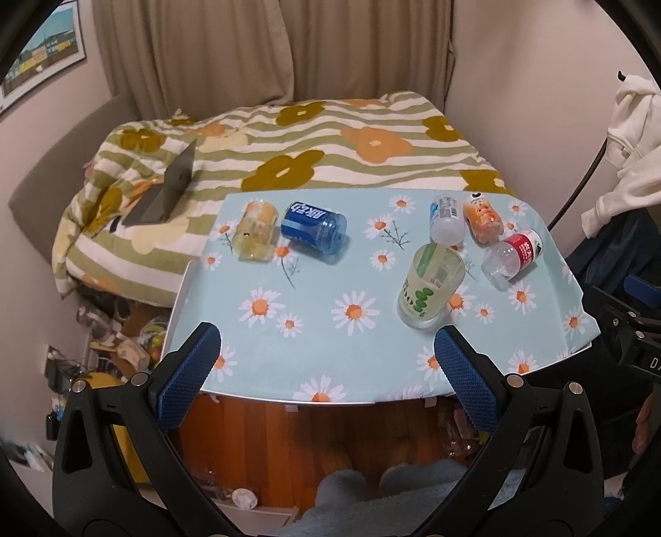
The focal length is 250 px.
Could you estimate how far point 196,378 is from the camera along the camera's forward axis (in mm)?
83

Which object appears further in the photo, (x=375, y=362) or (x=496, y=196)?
(x=496, y=196)

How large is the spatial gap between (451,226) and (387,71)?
1.488 m

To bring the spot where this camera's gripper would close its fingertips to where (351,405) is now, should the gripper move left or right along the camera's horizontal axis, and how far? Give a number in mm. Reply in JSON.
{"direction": "right", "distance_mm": 28}

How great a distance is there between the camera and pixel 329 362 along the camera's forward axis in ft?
0.991

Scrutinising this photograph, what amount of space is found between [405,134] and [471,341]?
981mm

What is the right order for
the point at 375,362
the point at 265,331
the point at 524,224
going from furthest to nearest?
the point at 524,224
the point at 265,331
the point at 375,362

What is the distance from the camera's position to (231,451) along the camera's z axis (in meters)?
0.760

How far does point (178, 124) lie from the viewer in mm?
1300

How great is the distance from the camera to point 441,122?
1.063 metres

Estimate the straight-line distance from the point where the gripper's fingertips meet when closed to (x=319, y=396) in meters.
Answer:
0.199

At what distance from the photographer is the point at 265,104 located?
131.3cm

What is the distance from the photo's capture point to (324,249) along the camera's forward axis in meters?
0.379

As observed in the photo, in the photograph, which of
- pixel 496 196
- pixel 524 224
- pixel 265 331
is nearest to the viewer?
pixel 265 331

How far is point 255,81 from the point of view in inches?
48.03

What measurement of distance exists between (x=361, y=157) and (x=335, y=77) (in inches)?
33.13

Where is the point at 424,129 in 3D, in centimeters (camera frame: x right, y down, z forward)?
(45.5, -58.8, 104.9)

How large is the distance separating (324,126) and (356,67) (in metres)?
0.683

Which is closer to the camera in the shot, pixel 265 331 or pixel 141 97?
pixel 265 331

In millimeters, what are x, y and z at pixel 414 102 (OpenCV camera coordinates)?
(487, -852, 1198)

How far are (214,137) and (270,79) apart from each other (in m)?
0.545

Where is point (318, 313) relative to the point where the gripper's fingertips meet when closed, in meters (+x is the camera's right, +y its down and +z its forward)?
(-0.014, 0.048, 0.217)

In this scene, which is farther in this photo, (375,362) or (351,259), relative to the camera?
(351,259)

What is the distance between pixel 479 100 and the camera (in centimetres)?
97.5

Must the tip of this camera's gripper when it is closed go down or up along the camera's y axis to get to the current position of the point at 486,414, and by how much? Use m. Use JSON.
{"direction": "down", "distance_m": 0.019}

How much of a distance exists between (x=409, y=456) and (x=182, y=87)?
2335 mm

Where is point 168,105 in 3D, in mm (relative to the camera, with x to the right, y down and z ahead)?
(-1095, -1011, 1276)
